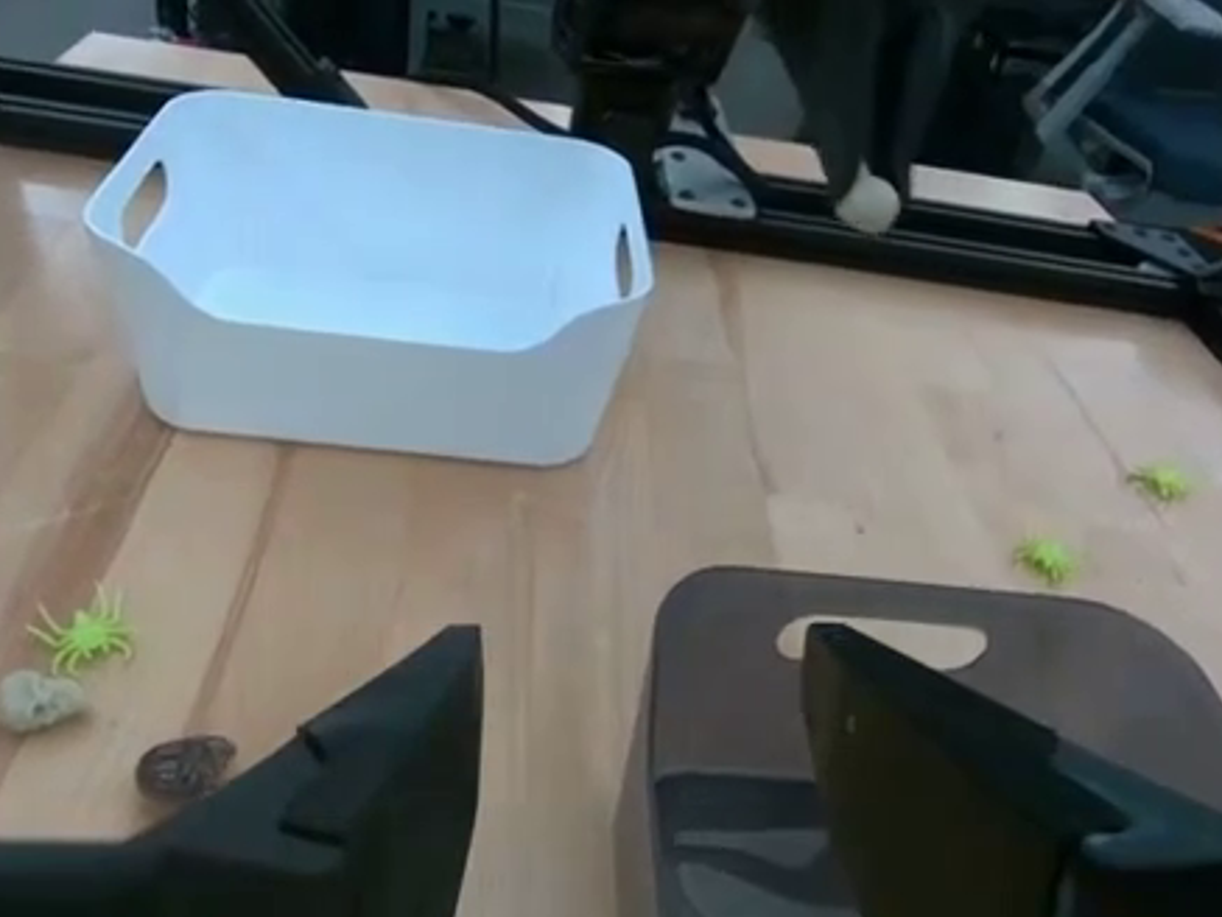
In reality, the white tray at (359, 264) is 18.5 cm wide.
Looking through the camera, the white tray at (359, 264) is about 42.8 cm away.
